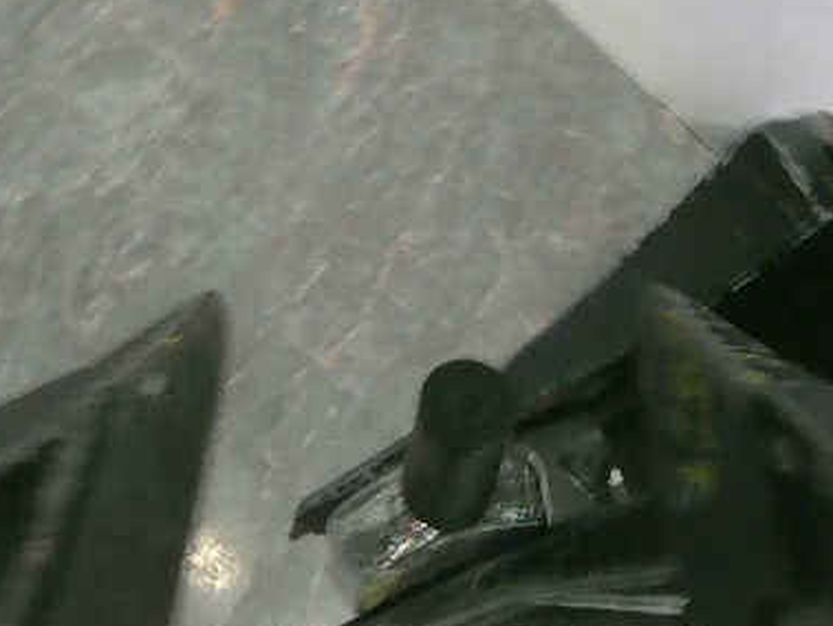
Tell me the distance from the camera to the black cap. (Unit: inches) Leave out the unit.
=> 4.9
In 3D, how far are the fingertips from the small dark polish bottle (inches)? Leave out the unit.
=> 1.7
